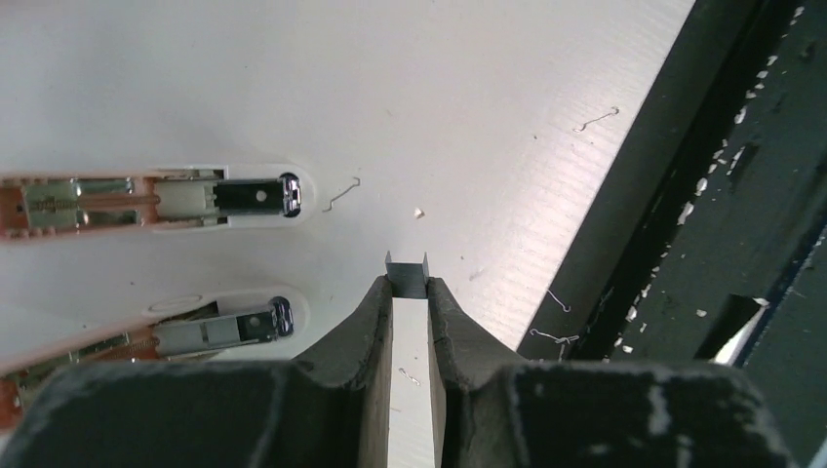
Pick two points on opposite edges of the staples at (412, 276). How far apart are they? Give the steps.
Physical size ~ 1.3 cm
Edges: (386, 275), (428, 277)
Size in pixels = sqrt((428 - 386)**2 + (277 - 275)**2) = 42 px
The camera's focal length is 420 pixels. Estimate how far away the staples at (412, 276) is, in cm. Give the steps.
Depth = focal length * physical size / size in pixels = 420 * 1.3 / 42 = 13.0 cm
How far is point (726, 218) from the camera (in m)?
0.19
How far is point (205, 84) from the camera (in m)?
0.18
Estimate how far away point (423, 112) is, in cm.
18.3
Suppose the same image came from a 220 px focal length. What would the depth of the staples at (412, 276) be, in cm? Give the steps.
Depth = focal length * physical size / size in pixels = 220 * 1.3 / 42 = 6.8 cm
